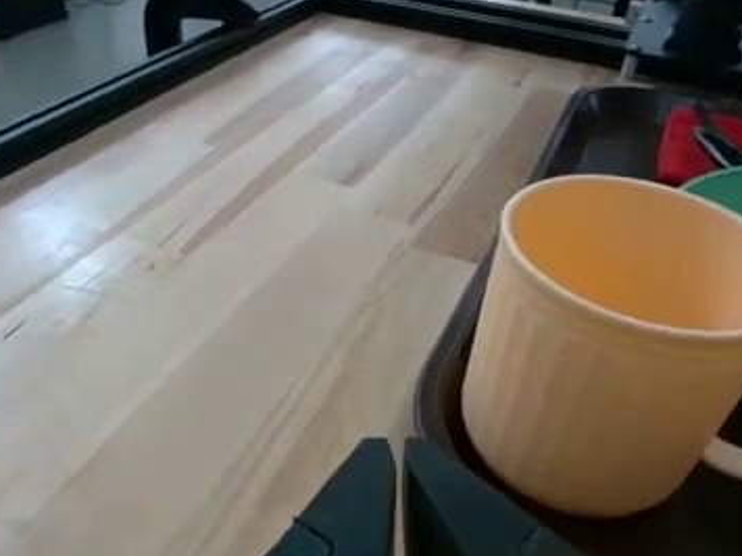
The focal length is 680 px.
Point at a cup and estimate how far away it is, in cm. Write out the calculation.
Pixel: (645, 300)
Opposite edges: (653, 505), (721, 209)
Span in the image = √((721 - 653)² + (505 - 209)²) = 304 px
Physical span ≈ 10.0 cm
Depth = focal length × physical span / span in the image = 680 × 10.0 / 304 = 22.4 cm
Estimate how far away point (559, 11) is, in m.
0.670
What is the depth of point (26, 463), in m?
0.240
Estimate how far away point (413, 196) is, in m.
0.408
